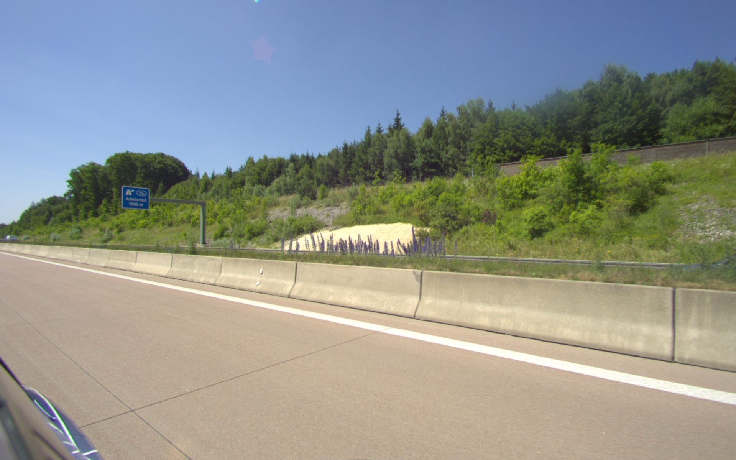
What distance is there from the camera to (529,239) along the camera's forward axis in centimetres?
2917

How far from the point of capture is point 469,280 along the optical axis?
615 centimetres

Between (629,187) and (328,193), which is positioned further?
(328,193)

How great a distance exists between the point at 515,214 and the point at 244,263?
92.6 feet

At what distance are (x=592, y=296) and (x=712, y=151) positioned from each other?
1710 inches

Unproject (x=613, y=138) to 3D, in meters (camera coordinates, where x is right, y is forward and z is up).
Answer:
(33.01, 50.37, 11.60)

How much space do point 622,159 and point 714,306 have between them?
43868 mm

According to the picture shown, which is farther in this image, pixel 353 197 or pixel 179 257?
pixel 353 197

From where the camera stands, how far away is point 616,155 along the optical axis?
134ft

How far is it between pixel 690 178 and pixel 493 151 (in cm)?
3032

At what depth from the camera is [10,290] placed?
1070cm

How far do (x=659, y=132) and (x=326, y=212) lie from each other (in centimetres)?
4807

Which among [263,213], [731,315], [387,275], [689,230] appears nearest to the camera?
[731,315]

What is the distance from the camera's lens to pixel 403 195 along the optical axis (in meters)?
46.1

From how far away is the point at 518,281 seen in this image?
5635mm

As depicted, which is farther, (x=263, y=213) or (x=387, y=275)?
(x=263, y=213)

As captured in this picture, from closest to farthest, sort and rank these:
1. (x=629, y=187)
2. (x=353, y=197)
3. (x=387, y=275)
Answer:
1. (x=387, y=275)
2. (x=629, y=187)
3. (x=353, y=197)

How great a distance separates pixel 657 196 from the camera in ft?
91.8

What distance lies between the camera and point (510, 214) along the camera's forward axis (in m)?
33.8

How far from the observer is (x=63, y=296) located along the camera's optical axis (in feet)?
31.3

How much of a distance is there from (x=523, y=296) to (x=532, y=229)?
25.9 m

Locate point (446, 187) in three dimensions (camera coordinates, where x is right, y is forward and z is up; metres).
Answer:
(9.37, 42.63, 4.46)

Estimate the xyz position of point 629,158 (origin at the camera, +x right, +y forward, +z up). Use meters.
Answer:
(25.57, 36.58, 6.52)
